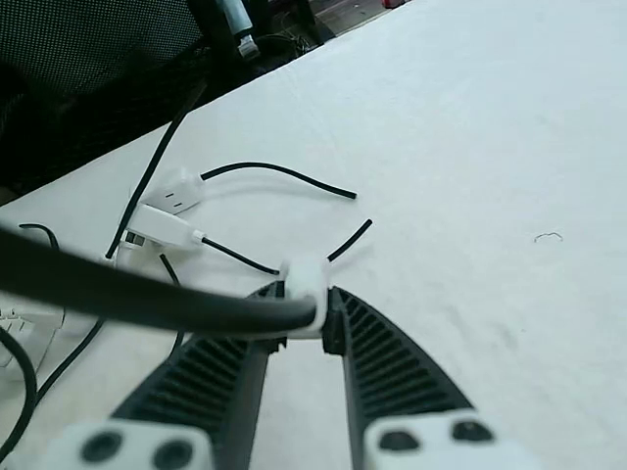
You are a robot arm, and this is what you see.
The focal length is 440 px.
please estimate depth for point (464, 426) It's roughly 7.8 cm from the lens.
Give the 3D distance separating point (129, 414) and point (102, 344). approx 24.9 cm
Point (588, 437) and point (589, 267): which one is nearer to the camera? Point (588, 437) is the nearer one.
